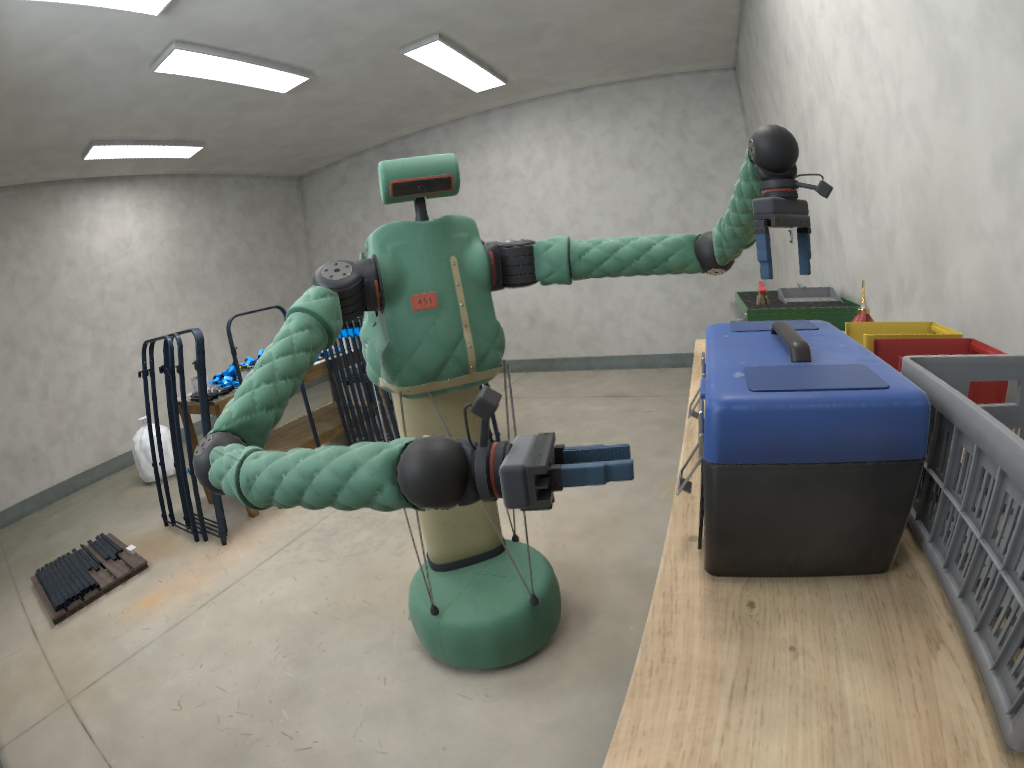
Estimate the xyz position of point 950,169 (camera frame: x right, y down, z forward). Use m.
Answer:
(0.939, -0.459, 0.621)

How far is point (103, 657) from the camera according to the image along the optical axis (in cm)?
123.1

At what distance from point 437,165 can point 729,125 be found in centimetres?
398.0

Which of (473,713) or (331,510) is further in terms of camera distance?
(331,510)

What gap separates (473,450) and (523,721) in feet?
3.510

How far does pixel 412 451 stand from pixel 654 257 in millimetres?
879

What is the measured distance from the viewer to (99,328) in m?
3.383

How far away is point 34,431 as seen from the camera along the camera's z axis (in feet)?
8.877

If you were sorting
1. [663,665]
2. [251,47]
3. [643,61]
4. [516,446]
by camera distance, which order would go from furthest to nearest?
[643,61], [251,47], [516,446], [663,665]

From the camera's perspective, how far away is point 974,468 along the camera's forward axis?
0.802ft

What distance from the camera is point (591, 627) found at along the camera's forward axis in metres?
1.459

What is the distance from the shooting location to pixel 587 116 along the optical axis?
422.1 centimetres

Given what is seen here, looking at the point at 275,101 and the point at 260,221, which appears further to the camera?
the point at 260,221

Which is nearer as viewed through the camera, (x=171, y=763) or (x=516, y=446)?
(x=516, y=446)

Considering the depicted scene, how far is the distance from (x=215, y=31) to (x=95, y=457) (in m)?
3.924

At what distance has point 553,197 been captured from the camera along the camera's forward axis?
181.75 inches

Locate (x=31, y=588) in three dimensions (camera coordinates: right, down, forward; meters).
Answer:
(-2.914, 1.240, 1.585)

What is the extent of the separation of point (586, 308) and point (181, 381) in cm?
380.0

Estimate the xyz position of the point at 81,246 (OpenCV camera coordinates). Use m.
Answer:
(-4.213, -1.346, 3.111)

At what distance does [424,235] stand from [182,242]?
483.8cm

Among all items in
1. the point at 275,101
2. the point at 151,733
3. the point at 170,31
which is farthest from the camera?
the point at 275,101

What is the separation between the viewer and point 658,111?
394.0 centimetres

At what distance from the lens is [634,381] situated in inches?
171.18
